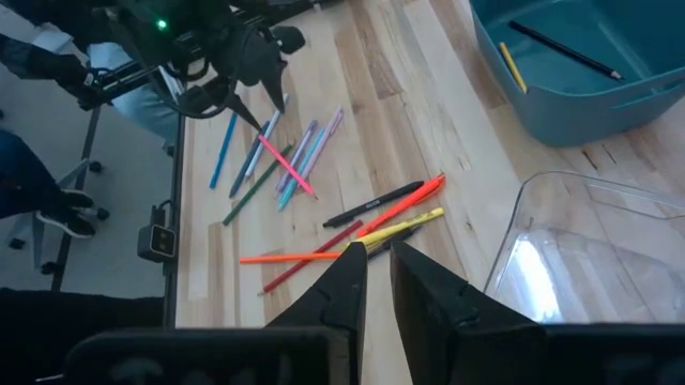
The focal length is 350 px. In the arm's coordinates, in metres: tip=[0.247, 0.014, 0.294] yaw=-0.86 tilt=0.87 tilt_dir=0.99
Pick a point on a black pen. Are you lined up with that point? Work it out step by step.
Black pen: pixel (346, 217)
Spot straight below the gripper: (441, 336)
Offset right in the picture ≈ -0.106 m
Offset up in the picture ≈ 0.150 m
Picture right, in the arm's axes = (cos(yaw), sin(yaw)) = (cos(-0.86), sin(-0.86)) = (0.652, -0.758)
Picture up, in the arm's axes = (-sin(yaw), cos(yaw)) = (0.758, 0.652)
Move = offset right × picture right + offset up × picture up = -0.106 × (0.652, -0.758) + 0.150 × (0.758, 0.652) = (0.045, 0.178) m
Goal = tip + move = (0.247, 0.014) + (0.045, 0.178) = (0.292, 0.192) m
Length of the move = √(0.045² + 0.178²) = 0.184 m
Lined up (within 0.02 m)? 0.184 ≥ 0.02, so no
